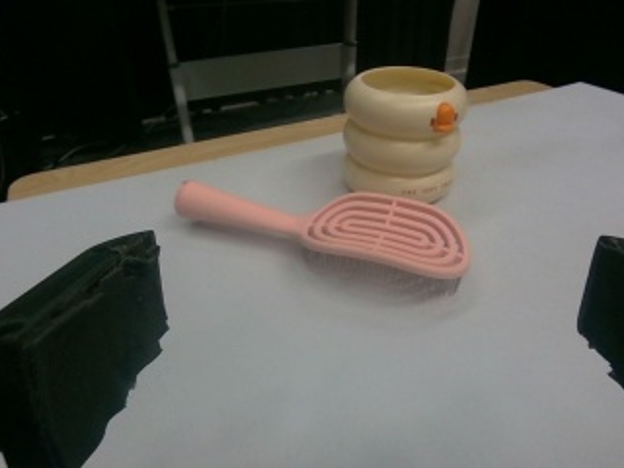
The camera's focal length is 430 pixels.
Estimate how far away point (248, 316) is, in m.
0.27
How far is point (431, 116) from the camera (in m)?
0.32
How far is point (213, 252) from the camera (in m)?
0.32
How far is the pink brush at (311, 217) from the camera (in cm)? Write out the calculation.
Physical size: about 21.9 cm
Edge pixels: (183, 184), (468, 258)
Apparent size = sqrt((468 - 183)^2 + (258 - 184)^2) = 294 px
Depth = focal length * physical size / apparent size = 430 * 21.9 / 294 = 32.0 cm
